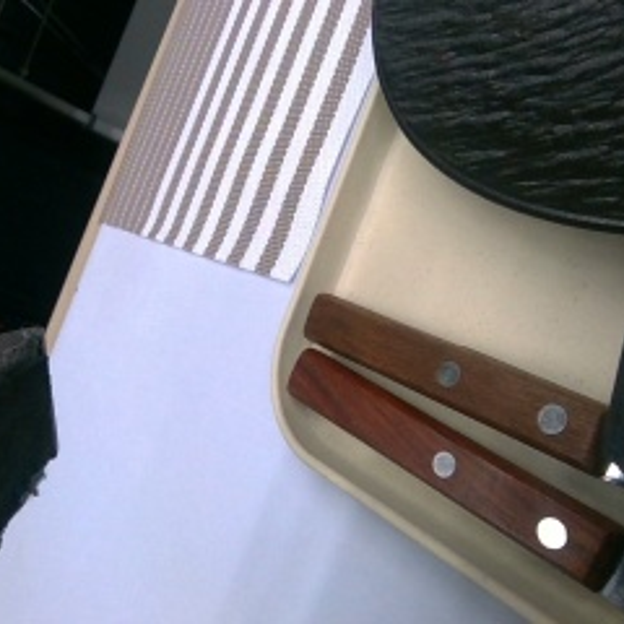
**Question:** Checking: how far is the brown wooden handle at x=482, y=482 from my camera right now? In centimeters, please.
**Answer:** ~12.3 centimeters

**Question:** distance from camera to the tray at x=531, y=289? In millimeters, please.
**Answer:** ~139 millimeters

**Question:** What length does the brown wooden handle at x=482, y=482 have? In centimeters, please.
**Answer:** ~9.4 centimeters

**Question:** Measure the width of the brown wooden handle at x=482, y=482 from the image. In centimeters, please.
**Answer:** ~1.3 centimeters

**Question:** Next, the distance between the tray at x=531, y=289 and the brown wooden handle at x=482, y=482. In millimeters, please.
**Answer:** ~49 millimeters

